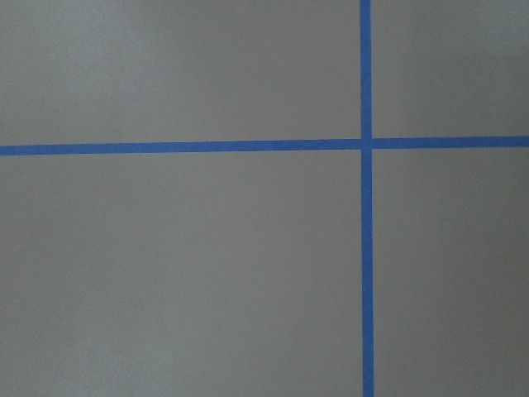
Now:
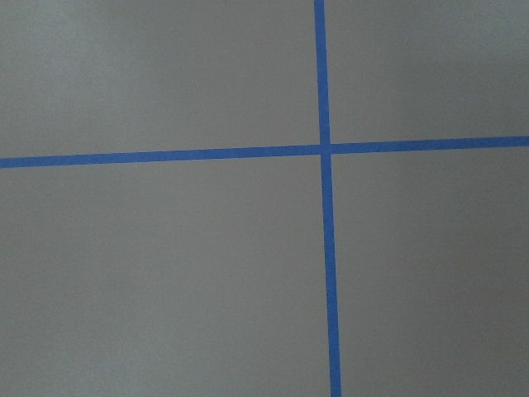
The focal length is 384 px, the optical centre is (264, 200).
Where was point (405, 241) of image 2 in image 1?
[448, 242]
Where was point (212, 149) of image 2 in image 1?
[247, 141]
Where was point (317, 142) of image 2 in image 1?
[358, 136]
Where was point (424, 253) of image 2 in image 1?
[468, 256]
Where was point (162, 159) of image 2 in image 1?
[195, 150]
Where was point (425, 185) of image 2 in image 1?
[471, 184]
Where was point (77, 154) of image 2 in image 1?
[108, 143]
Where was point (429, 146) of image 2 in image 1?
[476, 143]
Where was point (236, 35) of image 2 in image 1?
[275, 23]
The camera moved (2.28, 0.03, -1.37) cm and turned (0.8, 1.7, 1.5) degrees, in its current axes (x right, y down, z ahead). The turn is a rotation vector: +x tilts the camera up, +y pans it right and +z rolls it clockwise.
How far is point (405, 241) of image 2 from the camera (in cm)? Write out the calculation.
Same point in image 1: (448, 242)
Lens distortion: small
Corrected for the turn = (448, 242) rotated by (-0.8, -1.7, -1.5) degrees = (436, 242)
Disparity in x = 436 - 405 = 31 px
Pixels from centre = 436 - 264 = 172 px
Depth = (focal length * move right - pixels from centre * move ahead) / disparity = (384 * 2.28 - 172 * (-1.37)) / 31 = (875.52 - (-235.64)) / 31 = 1111.16 / 31 = 35.8 cm
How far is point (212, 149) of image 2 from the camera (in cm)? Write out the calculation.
Same point in image 1: (247, 141)
Lens distortion: small
Corrected for the turn = (247, 141) rotated by (-0.8, -1.7, -1.5) degrees = (234, 147)
Disparity in x = 234 - 212 = 22 px
Pixels from centre = 234 - 264 = -30 px
Depth = (focal length * move right - pixels from centre * move ahead) / disparity = (384 * 2.28 - (-30) * (-1.37)) / 22 = (875.52 - 41.1) / 22 = 834.42 / 22 = 37.9 cm
